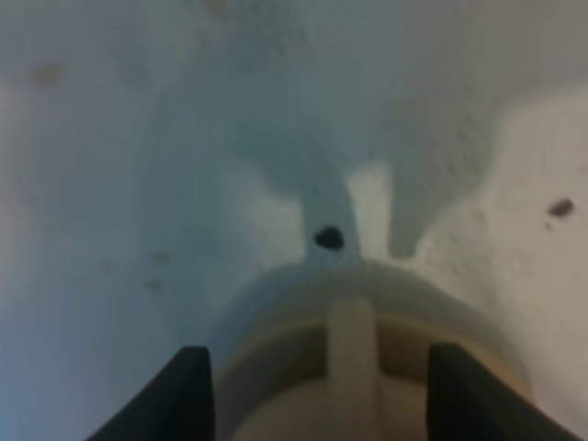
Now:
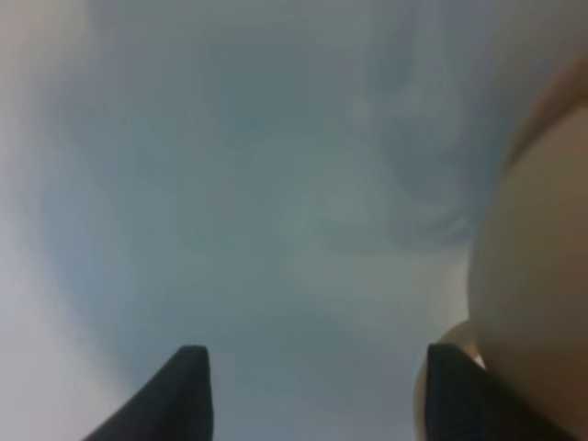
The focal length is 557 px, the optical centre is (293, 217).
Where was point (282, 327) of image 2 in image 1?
out of view
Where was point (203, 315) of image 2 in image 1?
out of view
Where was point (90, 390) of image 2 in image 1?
out of view
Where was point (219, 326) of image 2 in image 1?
out of view
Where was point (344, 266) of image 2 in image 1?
out of view
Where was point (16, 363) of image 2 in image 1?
out of view
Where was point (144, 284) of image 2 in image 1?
out of view
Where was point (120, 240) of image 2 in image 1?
out of view
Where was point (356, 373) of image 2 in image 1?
out of view
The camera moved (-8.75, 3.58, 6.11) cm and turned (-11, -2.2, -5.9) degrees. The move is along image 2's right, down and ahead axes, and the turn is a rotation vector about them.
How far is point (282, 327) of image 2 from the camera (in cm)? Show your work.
Match in image 1: out of view, so can't triangulate
Depth by eye: about 20.0 cm
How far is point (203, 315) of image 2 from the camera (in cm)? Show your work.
Match in image 1: out of view, so can't triangulate
Depth by eye: about 20.1 cm
